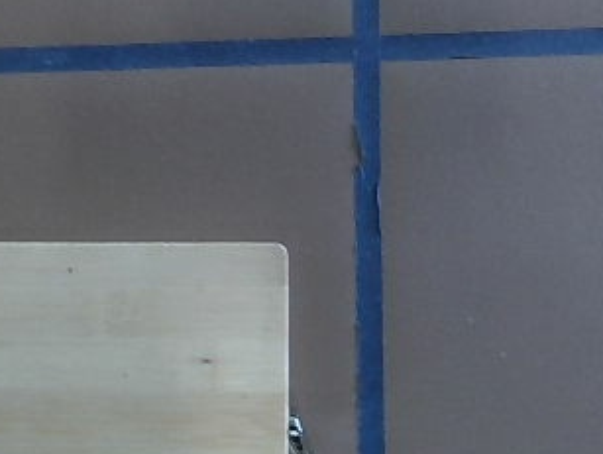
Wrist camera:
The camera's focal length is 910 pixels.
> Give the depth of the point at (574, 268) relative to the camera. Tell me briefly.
Roughly 353 millimeters.
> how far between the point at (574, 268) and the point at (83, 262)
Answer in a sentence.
It's about 185 millimeters.
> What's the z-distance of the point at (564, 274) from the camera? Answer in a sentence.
Its depth is about 353 millimeters.
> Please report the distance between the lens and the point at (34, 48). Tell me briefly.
350 millimeters.
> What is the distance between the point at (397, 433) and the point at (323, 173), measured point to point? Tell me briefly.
Close to 103 millimeters.
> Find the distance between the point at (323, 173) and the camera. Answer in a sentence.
It's roughly 351 millimeters from the lens.
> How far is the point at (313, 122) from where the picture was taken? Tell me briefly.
352 millimeters, roughly.
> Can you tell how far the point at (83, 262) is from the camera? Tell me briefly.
Depth: 335 millimeters.
